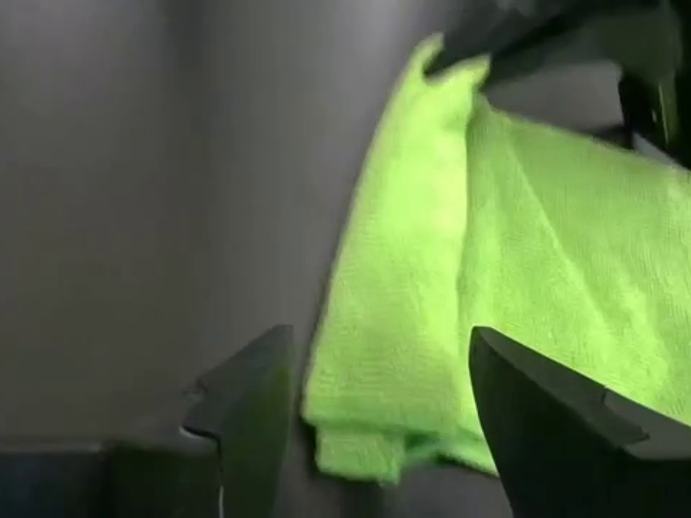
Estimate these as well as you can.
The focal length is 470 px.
[request] Could you estimate how far pixel [285, 150] is from the camera? Roughly is fine.
[reply] 0.20m
[request] Find the difference in distance from the camera, pixel [101, 396] versus pixel [543, 422]. Roughly is fine.
[reply] 0.08m
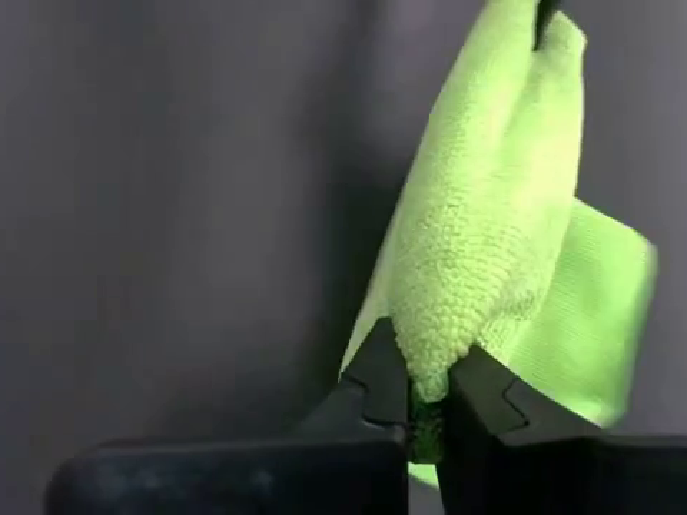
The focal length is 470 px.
[request] Could you estimate how far pixel [278, 93] is from the camera? Roughly is fine.
[reply] 0.24m
